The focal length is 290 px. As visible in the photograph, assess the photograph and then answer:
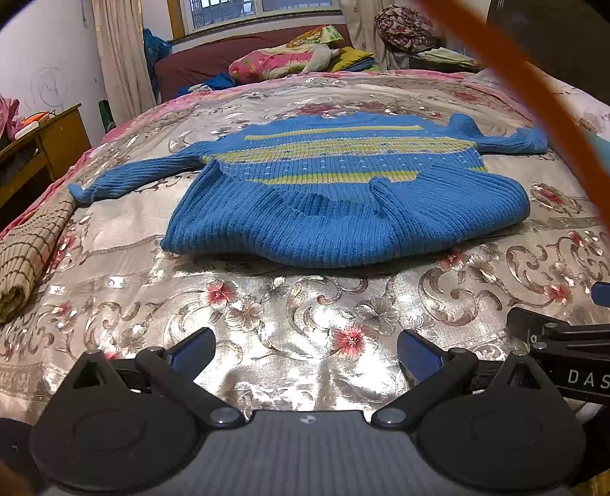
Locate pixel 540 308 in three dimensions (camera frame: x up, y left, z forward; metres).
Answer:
(-0.031, -0.175, 0.159)

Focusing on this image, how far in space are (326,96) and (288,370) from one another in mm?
706

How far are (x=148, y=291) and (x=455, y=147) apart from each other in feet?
1.271

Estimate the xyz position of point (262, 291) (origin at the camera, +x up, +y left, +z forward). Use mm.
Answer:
(-17, 32, 202)

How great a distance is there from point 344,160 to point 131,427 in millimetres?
324

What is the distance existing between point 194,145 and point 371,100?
17.60 inches

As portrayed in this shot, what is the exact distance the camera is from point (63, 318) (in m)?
0.200

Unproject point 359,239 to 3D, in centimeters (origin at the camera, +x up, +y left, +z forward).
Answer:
(2.0, -3.6, 19.7)

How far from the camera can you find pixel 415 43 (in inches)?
57.49

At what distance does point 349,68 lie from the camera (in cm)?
156.4

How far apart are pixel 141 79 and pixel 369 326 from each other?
2525 millimetres

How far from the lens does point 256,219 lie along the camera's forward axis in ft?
0.695

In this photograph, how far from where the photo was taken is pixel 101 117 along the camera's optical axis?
1700 mm

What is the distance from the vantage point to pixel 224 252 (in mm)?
220

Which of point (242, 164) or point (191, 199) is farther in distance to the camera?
point (242, 164)

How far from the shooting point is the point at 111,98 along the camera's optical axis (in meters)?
1.577

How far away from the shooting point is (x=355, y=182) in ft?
0.933

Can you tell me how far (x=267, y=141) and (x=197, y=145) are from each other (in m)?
0.113

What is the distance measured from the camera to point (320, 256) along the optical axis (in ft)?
0.649

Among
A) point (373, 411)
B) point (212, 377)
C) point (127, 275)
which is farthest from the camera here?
point (127, 275)

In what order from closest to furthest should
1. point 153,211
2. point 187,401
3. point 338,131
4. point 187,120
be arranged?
point 187,401
point 153,211
point 338,131
point 187,120

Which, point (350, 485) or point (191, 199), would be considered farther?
point (191, 199)
